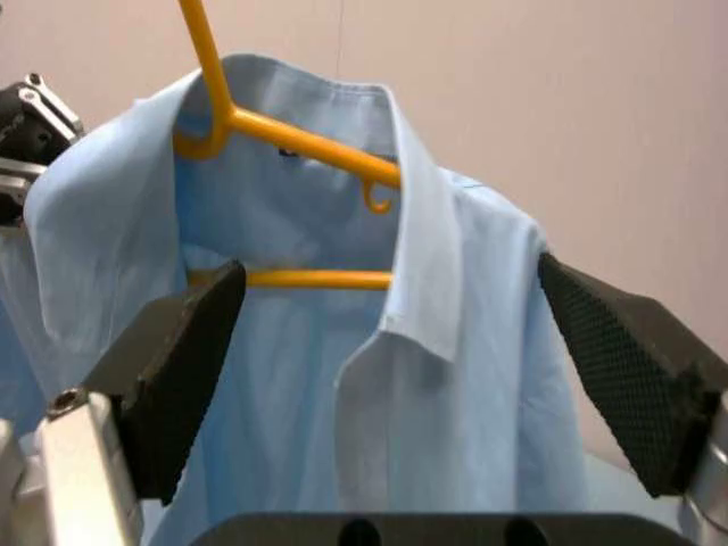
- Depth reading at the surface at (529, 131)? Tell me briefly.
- 565 millimetres from the camera.
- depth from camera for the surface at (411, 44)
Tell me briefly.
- About 605 millimetres from the camera.
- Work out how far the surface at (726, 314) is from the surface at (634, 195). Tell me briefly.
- Best guess: 178 millimetres.
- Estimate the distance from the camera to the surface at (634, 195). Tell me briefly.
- The camera is 532 millimetres from the surface at (634, 195).
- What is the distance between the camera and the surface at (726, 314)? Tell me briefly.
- Approximately 518 millimetres.
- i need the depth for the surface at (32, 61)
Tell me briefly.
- Maybe 847 millimetres.
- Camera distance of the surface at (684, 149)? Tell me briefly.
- Approximately 509 millimetres.
